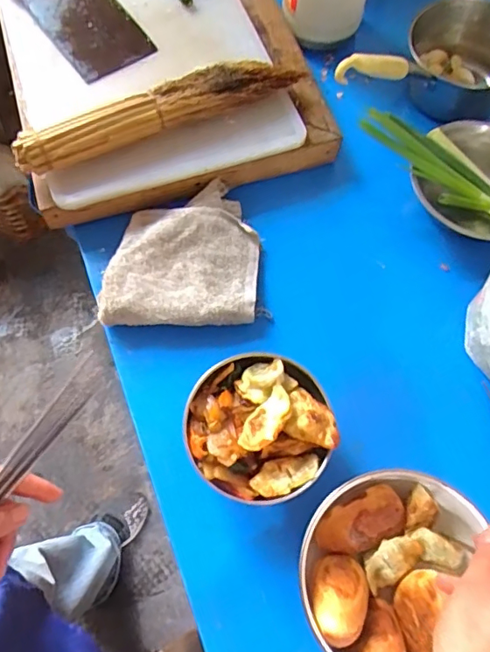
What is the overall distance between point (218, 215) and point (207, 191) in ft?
0.124

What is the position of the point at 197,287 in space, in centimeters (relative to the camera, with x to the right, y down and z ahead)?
(-5.4, -4.4, 58.3)

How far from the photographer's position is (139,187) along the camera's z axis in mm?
608

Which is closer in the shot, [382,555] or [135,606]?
[382,555]

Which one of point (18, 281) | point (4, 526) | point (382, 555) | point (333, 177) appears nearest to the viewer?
point (4, 526)

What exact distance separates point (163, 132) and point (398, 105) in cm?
35.9

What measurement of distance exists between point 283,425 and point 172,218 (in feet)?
0.940

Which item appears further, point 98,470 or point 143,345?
point 98,470

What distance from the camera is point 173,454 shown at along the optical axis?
0.590 meters

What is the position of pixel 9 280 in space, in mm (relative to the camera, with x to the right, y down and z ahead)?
(-666, -130, 1458)

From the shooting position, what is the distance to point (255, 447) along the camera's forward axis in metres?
0.472

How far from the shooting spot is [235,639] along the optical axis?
1.694 ft

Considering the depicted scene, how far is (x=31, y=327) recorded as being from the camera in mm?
1359

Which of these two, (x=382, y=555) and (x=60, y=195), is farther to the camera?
(x=60, y=195)

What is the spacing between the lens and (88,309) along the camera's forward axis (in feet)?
4.504

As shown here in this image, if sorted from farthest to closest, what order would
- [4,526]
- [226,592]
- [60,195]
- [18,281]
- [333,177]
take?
1. [18,281]
2. [333,177]
3. [60,195]
4. [226,592]
5. [4,526]

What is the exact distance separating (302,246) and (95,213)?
25.9 centimetres

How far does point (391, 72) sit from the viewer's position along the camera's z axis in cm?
58.2

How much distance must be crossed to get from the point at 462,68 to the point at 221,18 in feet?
1.135

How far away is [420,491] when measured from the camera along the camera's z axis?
48.4cm

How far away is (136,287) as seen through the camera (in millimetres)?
571

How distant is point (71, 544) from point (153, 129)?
78.8 centimetres

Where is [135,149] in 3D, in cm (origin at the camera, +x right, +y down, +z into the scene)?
(-13.0, -20.8, 61.0)
